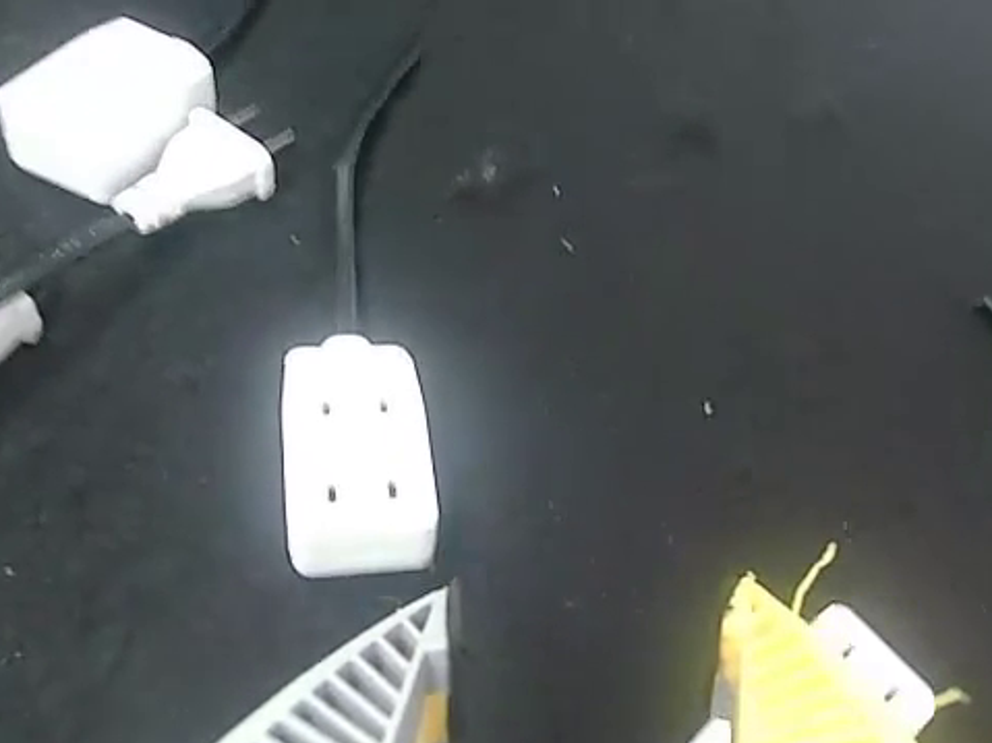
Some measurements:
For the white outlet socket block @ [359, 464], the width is 3.0 cm.
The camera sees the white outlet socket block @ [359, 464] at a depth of 19.5 cm.
